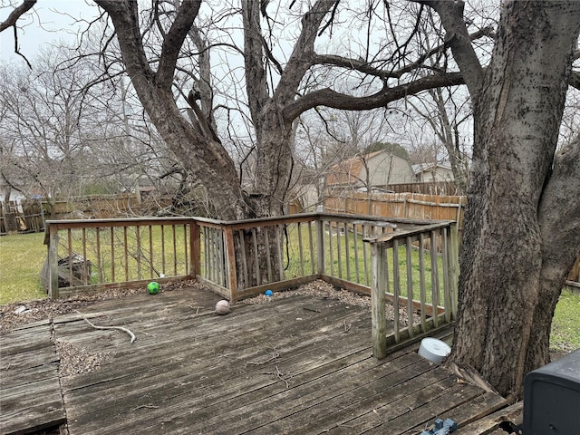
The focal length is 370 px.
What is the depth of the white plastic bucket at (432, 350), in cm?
279.5
